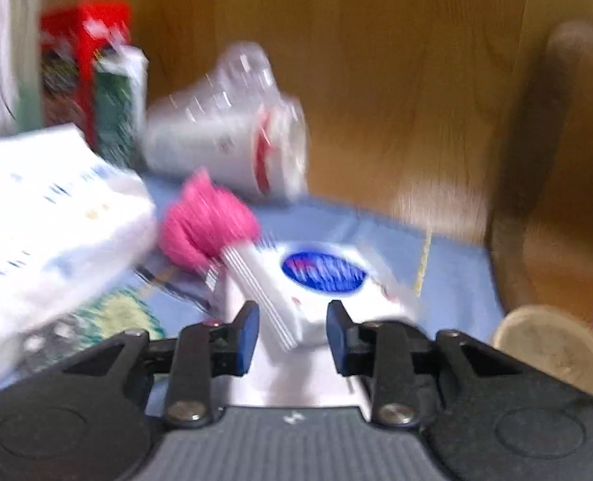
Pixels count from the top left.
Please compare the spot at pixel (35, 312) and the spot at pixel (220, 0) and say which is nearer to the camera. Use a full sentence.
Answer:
From the camera's viewpoint, the closer of the spot at pixel (35, 312) and the spot at pixel (220, 0) is the spot at pixel (35, 312).
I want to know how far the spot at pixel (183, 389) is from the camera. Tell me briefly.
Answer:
The depth of the spot at pixel (183, 389) is 6.3 centimetres.
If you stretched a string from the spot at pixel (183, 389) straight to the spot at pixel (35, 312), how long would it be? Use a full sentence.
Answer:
Going straight from the spot at pixel (183, 389) to the spot at pixel (35, 312) covers 14.4 centimetres.
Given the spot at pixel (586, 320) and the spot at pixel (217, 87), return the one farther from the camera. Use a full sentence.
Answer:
Of the spot at pixel (586, 320) and the spot at pixel (217, 87), the one farther from the camera is the spot at pixel (217, 87).
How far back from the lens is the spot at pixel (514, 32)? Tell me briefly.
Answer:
The depth of the spot at pixel (514, 32) is 23.9 centimetres.
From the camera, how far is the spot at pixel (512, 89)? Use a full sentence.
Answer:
Along the camera's viewing axis, the spot at pixel (512, 89) is 27.0 centimetres out.
